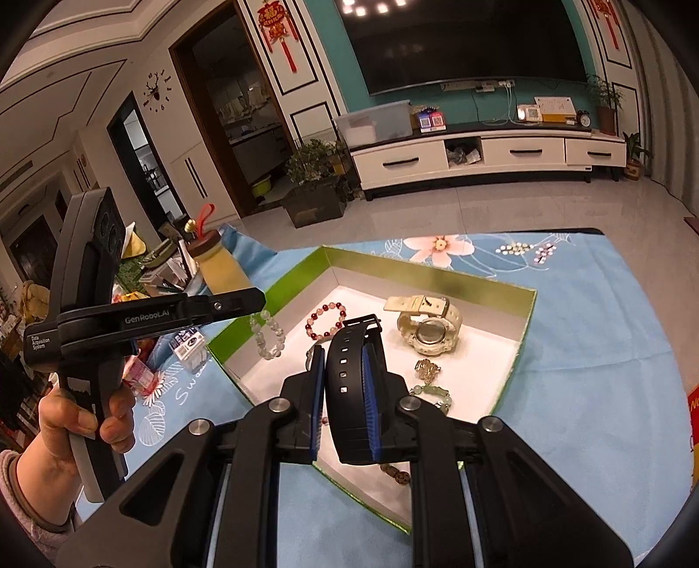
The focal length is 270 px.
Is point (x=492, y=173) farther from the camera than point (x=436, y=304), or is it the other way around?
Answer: point (x=492, y=173)
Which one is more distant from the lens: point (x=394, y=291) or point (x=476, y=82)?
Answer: point (x=476, y=82)
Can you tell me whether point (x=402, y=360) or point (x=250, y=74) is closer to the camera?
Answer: point (x=402, y=360)
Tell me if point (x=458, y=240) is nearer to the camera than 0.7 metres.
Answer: yes
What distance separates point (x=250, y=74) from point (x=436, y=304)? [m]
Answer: 4.349
